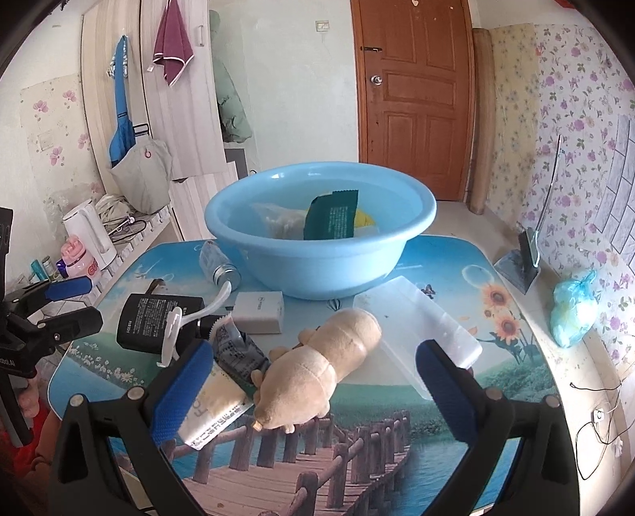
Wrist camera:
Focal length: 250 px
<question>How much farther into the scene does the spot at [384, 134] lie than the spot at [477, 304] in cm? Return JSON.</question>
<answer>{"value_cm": 121.7}</answer>
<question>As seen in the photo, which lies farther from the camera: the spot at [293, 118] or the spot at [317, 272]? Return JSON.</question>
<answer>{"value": "spot at [293, 118]"}</answer>
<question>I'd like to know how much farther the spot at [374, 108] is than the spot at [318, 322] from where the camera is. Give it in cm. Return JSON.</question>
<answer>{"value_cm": 111.3}</answer>
